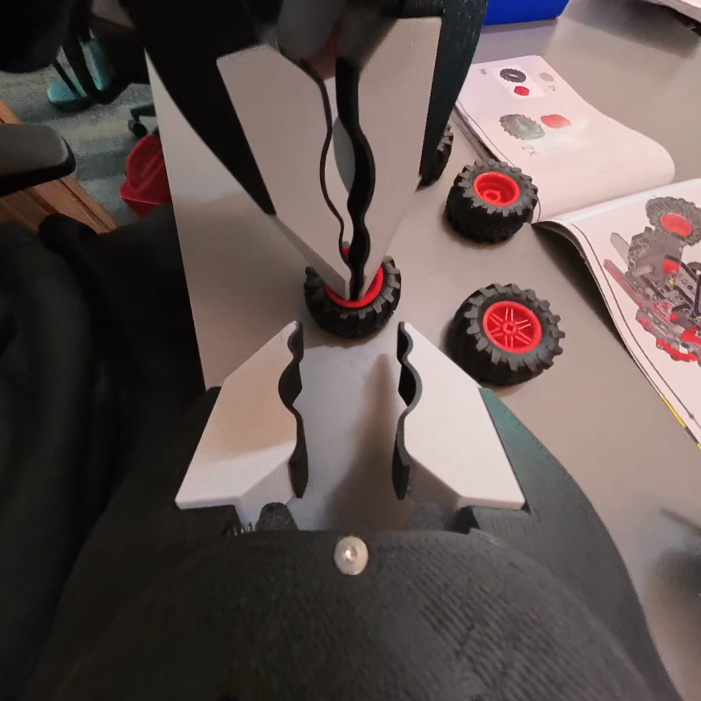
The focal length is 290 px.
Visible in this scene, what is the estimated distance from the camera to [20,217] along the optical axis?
1.824 ft

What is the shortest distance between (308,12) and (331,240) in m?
0.065

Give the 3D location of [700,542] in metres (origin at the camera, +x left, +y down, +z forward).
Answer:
(-0.168, 0.092, 0.141)

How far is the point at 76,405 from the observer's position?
177 mm

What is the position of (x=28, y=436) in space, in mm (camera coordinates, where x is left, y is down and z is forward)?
(174, 46, 159)

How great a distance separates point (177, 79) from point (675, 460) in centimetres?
26.2

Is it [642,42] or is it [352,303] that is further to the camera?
[642,42]

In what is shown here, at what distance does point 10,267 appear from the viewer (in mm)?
204

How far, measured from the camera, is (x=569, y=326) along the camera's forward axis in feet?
0.605

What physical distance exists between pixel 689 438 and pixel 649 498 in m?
0.044

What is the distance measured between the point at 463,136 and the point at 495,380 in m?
0.221

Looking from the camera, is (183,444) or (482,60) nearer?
(183,444)

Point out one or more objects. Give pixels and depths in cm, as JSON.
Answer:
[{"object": "grey table", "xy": [569, 436], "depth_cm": 15.9}, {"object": "red bin", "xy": [146, 174], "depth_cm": 89.5}, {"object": "instruction booklet", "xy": [592, 152], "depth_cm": 23.4}, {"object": "blue box", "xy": [523, 9], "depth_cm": 31.7}, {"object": "red hub", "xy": [354, 301], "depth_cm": 15.6}]

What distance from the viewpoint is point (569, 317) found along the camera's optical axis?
187 mm

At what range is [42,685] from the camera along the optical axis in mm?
40

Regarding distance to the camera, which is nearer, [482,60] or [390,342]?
[390,342]

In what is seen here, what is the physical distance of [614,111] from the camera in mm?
271

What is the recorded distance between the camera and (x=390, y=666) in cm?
3.9
